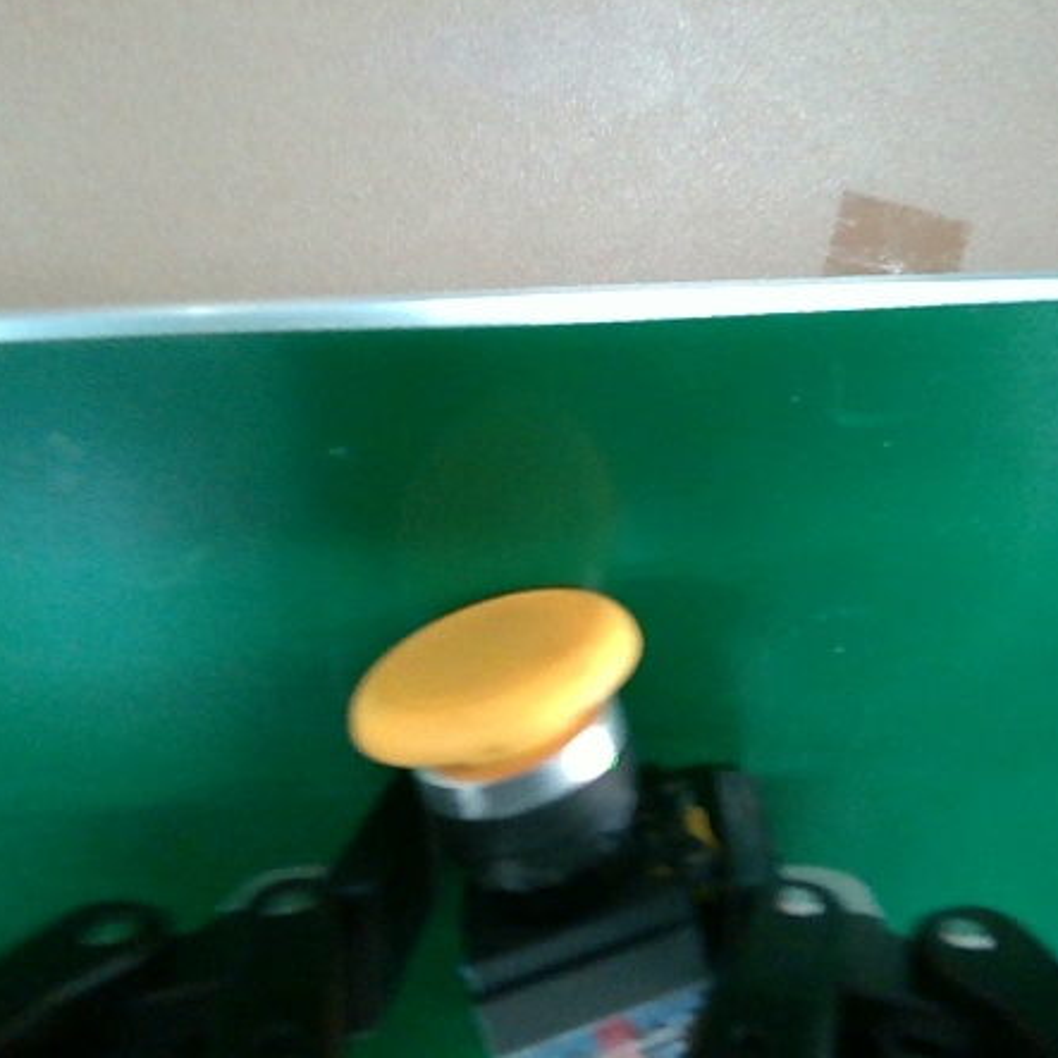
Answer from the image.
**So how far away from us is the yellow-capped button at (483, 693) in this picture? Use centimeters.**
12.1 cm

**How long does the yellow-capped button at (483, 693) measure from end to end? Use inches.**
1.6 in

